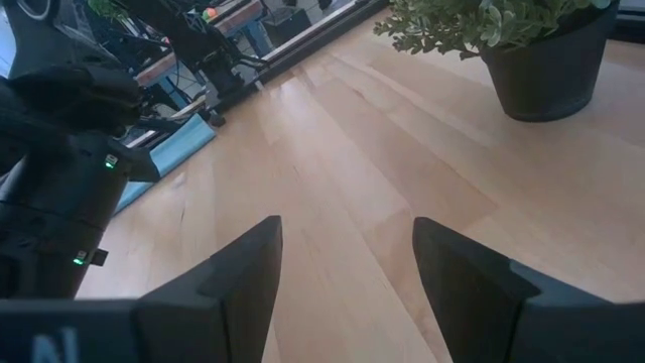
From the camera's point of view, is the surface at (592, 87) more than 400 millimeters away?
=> No.
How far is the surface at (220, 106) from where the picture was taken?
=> 654 millimeters.
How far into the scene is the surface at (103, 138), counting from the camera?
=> 213 millimeters.
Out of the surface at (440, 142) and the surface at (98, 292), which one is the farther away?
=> The surface at (98, 292).
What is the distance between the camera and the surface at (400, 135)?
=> 338 millimeters.
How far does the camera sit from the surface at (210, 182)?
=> 466 millimeters.
